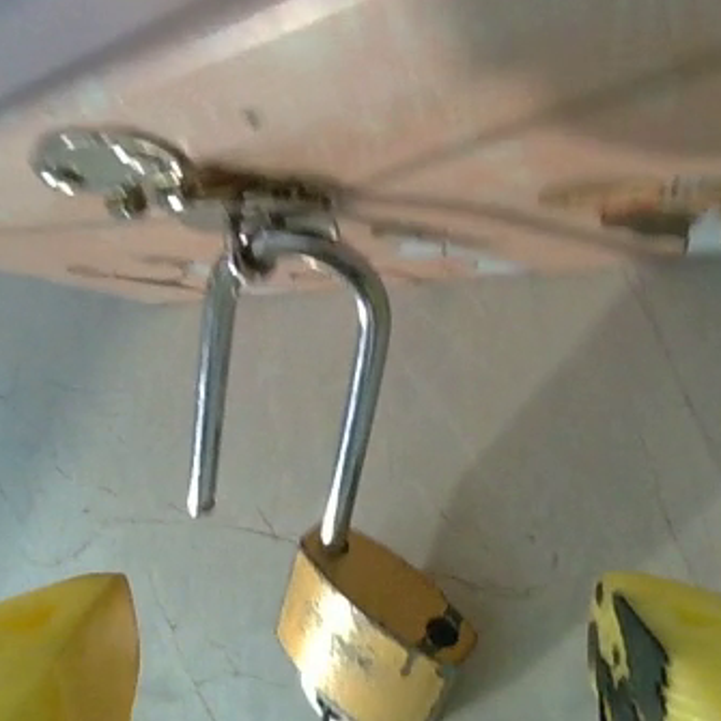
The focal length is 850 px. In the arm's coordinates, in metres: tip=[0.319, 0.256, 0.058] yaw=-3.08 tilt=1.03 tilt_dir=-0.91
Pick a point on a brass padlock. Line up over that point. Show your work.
Brass padlock: at (369, 629)
Where the gripper would land: (574, 606)
Gap right in the picture ≈ -0.019 m
Gap up in the picture ≈ -0.003 m
Picture right, in the arm's axes = (cos(yaw), sin(yaw)) = (cos(-3.08), sin(-3.08)) = (-0.998, -0.062)
Picture up, in the arm's axes = (-sin(yaw), cos(yaw)) = (0.062, -0.998)
Move = gap right * picture right + gap up * picture up = -0.019 * (-0.998, -0.062) + (-0.003) * (0.062, -0.998) = (0.019, 0.004) m
Target = tip + move = (0.319, 0.256) + (0.019, 0.004) = (0.338, 0.260) m
Distance to move = sqrt(0.019^2 + 0.004^2) = 0.019 m
Lined up to begin with (within 0.02 m)? 0.019 < 0.02, so yes
